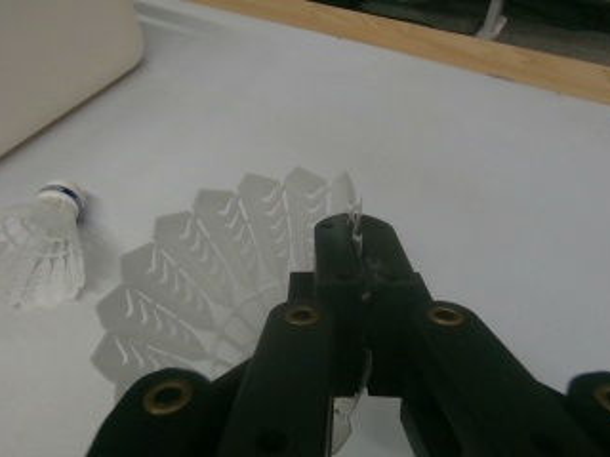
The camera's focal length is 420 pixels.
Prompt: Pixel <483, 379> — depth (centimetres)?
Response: Pixel <483, 379> sits about 5.7 cm away.

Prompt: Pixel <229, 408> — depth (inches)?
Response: Roughly 2.5 in from the viewpoint.

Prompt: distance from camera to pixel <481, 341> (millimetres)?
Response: Approximately 65 mm.

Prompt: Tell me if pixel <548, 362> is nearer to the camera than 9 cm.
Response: nope

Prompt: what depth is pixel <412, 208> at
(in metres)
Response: Estimated at 0.272 m.

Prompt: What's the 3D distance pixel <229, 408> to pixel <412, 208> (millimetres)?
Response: Roughly 227 mm.

